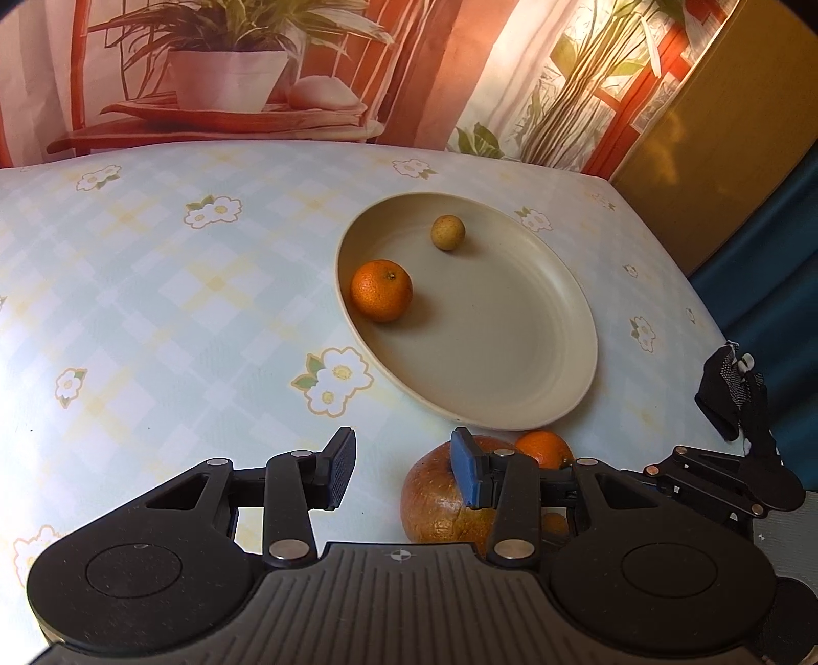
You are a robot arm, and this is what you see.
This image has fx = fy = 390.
In terms of distance from the viewer, the orange near <381, 290> is, compared with the brown apple near <440, 499>, farther.
The way the small longan-like fruit near <449, 231> must go, vertically in the frame, to land at the brown apple near <440, 499> is down.
the small longan-like fruit near <449, 231> is the destination; in depth from the camera, the brown apple near <440, 499> goes farther
The horizontal direction the small longan-like fruit near <449, 231> must move in the image to reach the worktop near <154, 307> is left.
